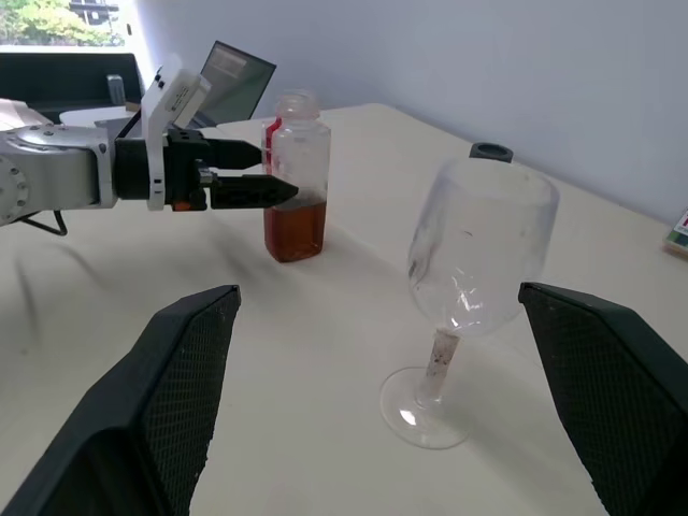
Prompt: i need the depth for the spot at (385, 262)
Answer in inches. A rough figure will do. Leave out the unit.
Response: 17

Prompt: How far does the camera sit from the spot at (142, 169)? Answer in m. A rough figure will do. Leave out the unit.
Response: 0.31

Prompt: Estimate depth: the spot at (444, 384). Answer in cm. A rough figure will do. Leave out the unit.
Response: 31

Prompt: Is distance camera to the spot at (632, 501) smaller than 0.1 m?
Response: Yes.

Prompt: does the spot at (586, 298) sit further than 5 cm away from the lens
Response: Yes.

